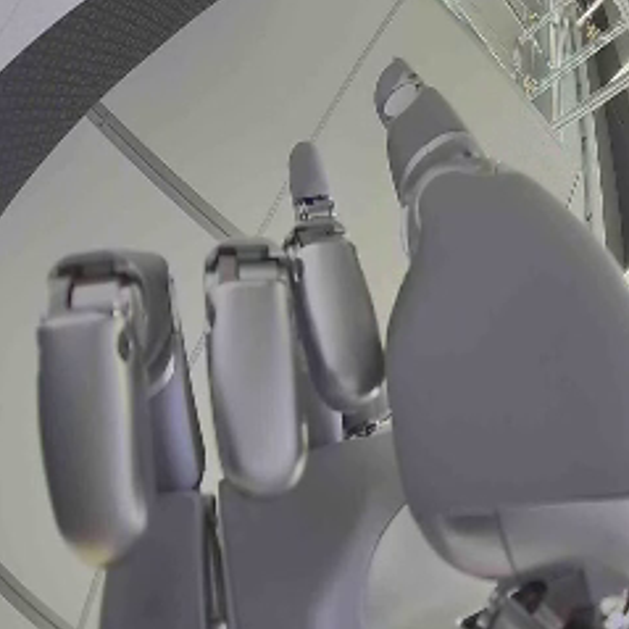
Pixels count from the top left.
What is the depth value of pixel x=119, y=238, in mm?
1043 millimetres

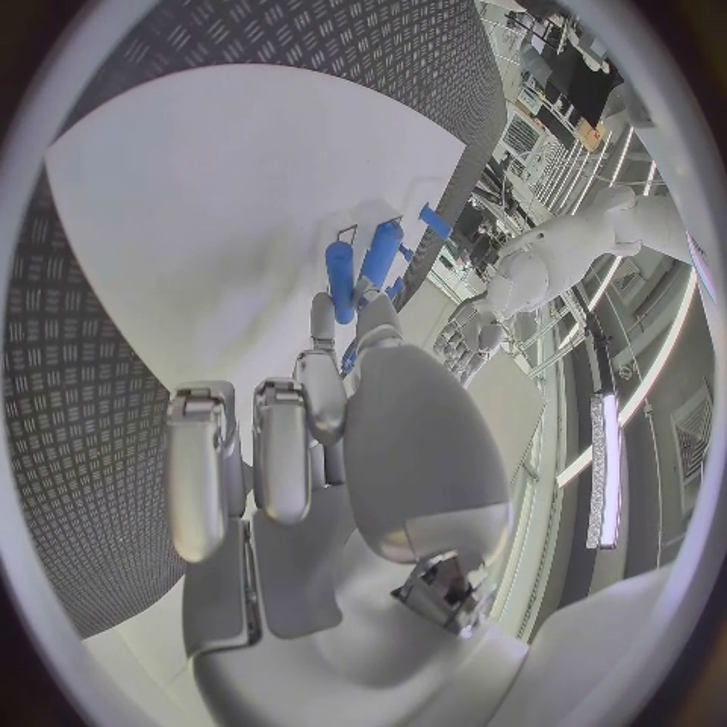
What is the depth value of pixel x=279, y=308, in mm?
130 millimetres

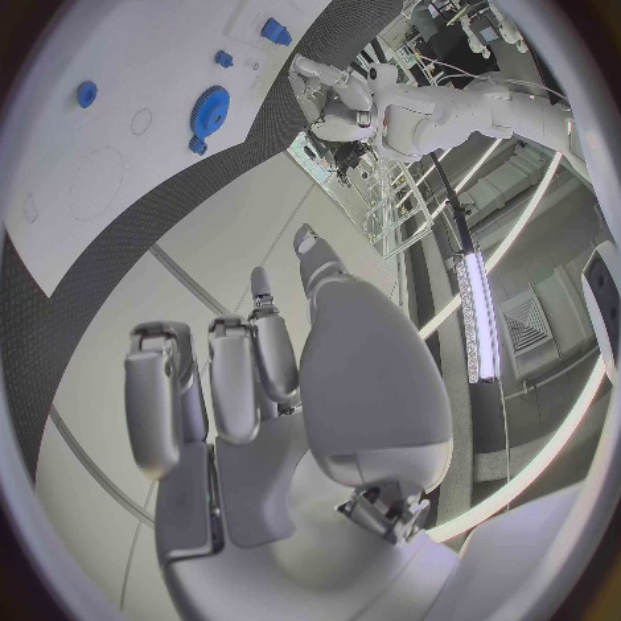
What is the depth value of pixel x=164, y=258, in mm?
811 millimetres

